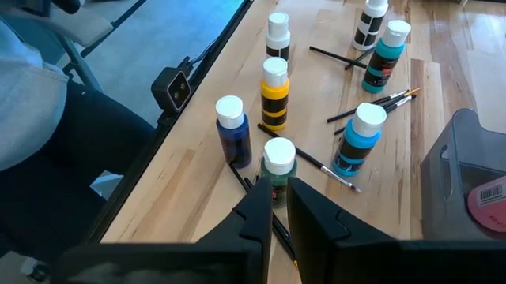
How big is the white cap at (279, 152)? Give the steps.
Actual span: about 3.2 cm
Edges: (279, 137), (279, 174)
Span in the image = 174 - 137 = 37 px
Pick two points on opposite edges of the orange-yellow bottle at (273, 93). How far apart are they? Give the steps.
Actual span: about 3.2 cm
Edges: (261, 93), (288, 93)
Span in the image = 288 - 261 = 27 px
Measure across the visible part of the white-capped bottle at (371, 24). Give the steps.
Actual span: about 3.4 cm
Edges: (360, 20), (380, 27)
Span in the image = sqrt((380 - 360)^2 + (27 - 20)^2) = 21 px
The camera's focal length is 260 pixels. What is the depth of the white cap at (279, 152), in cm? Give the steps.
Distance from the camera = focal length * actual span / span in the image = 260 * 3.2 / 37 = 22.5 cm
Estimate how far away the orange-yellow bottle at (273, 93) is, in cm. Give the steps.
Distance from the camera = focal length * actual span / span in the image = 260 * 3.2 / 27 = 30.8 cm
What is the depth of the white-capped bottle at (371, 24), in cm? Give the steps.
Distance from the camera = focal length * actual span / span in the image = 260 * 3.4 / 21 = 42.1 cm
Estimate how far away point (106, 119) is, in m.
0.703
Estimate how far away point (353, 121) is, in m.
0.246
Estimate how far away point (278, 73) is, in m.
0.277
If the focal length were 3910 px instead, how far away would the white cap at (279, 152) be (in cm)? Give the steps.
Distance from the camera = focal length * actual span / span in the image = 3910 * 3.2 / 37 = 338.2 cm
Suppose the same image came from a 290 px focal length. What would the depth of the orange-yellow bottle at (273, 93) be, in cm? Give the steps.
Distance from the camera = focal length * actual span / span in the image = 290 * 3.2 / 27 = 34.4 cm
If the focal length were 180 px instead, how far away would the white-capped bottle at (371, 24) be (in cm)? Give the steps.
Distance from the camera = focal length * actual span / span in the image = 180 * 3.4 / 21 = 29.1 cm
